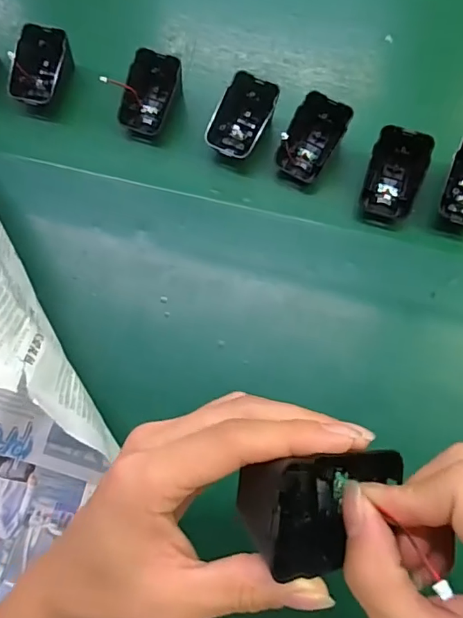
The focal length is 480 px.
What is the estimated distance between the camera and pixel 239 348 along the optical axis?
371 mm

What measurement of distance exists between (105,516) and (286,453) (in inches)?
2.94

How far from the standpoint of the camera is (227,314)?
14.87 inches

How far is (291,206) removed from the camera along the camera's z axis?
1.331 feet

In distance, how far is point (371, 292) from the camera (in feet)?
1.23

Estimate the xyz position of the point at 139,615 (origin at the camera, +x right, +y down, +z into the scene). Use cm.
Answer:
(-3.4, 11.4, 18.5)

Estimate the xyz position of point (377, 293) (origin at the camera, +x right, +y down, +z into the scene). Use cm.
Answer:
(11.4, -1.2, 37.5)

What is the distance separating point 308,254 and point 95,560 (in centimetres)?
26.5

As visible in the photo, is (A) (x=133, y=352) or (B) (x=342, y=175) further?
(B) (x=342, y=175)

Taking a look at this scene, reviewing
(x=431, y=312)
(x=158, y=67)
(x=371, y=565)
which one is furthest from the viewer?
(x=158, y=67)

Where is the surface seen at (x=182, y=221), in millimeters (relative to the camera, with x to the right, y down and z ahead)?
(-40, -73, 398)

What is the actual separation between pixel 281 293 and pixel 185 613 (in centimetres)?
24.0

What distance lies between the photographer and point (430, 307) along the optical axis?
0.37 metres

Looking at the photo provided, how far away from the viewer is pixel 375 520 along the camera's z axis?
184 millimetres

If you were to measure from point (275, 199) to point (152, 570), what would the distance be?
0.991 ft

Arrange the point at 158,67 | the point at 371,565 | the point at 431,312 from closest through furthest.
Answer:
the point at 371,565
the point at 431,312
the point at 158,67

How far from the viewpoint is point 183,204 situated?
0.40m

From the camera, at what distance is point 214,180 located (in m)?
0.42

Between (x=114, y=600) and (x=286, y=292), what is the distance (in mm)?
244

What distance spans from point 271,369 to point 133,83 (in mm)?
277

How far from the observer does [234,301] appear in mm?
380

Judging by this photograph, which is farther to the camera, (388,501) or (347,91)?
(347,91)

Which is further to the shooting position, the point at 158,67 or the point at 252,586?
the point at 158,67
